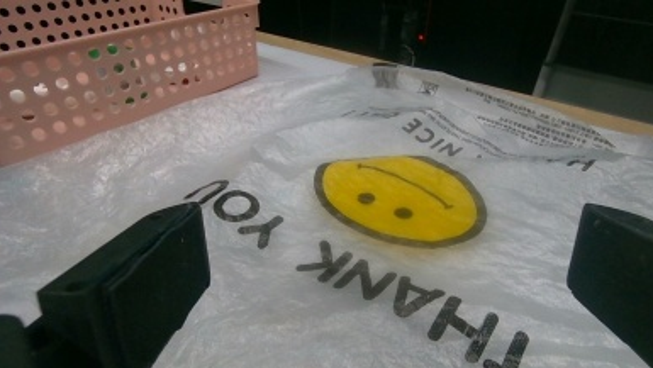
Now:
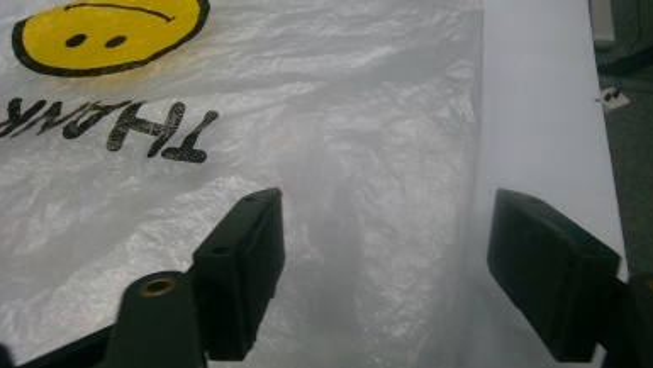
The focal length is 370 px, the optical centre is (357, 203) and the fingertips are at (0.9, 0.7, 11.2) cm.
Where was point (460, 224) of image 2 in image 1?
out of view
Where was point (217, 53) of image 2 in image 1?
[505, 262]
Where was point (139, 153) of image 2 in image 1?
[458, 352]
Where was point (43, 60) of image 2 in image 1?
[341, 209]
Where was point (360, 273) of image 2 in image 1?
out of view
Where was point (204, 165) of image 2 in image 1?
out of view
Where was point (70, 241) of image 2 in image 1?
out of view
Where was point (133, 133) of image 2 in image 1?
[451, 328]
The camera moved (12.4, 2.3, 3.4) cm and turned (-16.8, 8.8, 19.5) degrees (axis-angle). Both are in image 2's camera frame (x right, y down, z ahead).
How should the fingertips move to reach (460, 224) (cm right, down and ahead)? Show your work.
Same point in image 1: out of view, so can't triangulate
Estimated depth ≈ 12.5 cm
Right of the camera = (x − centre x) × depth ÷ focal length = (460 − 357) × 12.5 ÷ 370 = 3.5 cm
Down from the camera = (y − centre y) × depth ÷ focal length = (224 − 203) × 12.5 ÷ 370 = 0.7 cm
Offset = (right, down, depth) − fingertips = (3.5, 0.7, 12.5) − (0.9, 0.7, 11.2) = (2.6, 0.0, 1.3) cm
Between the fingers? maybe
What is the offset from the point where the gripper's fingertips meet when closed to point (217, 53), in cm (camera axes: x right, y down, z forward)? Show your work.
Same point in image 1: (505, 262)
Lens distortion: small
With the camera's turn undone = (505, 262) rotated by (16.8, -8.8, -19.5) degrees = (437, 113)
Disparity in x = 437 − 217 = 220 px
Pixels from centre = 437 − 357 = 80 px
Depth = (focal length × move right − pixels from centre × move ahead) ÷ disparity = (370 × 12.4 − 80 × 3.4) ÷ 220 = (4588 − 272) ÷ 220 = 4316 ÷ 220 = 19.6 cm
Right of the camera = (x − centre x) × depth ÷ focal length = (217 − 357) × 19.6 ÷ 370 = -7.4 cm
Down from the camera = (y − centre y) × depth ÷ focal length = (53 − 203) × 19.6 ÷ 370 = -7.9 cm
Offset = (right, down, depth) − fingertips = (-7.4, -7.9, 19.6) − (0.9, 0.7, 11.2) = (-8.3, -8.6, 8.4) cm
Between the fingers? no
